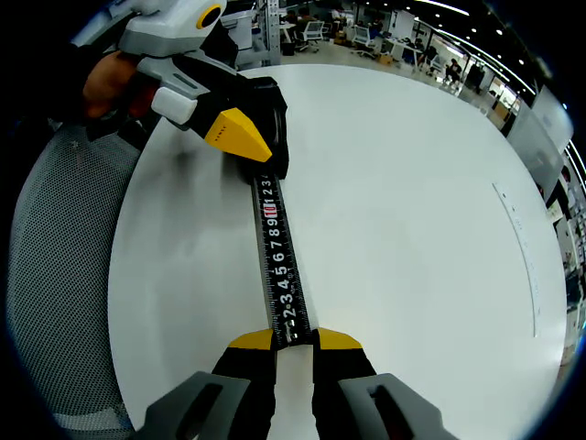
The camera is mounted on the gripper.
- If I'm looking through this camera, how far away is the spot at <246, 130>?
a) 568 mm
b) 126 mm
c) 268 mm
d) 1203 mm
- b)
- Of the two, the spot at <331, 162> and the spot at <229, 218>, which one is farther back?
a) the spot at <331, 162>
b) the spot at <229, 218>
- a)
- From this vantage point, how far off is the spot at <388, 251>?
a) 237 mm
b) 154 mm
- b)
- how much behind the spot at <255, 305> is the spot at <297, 239>
A rough figure will do.
- 21 mm
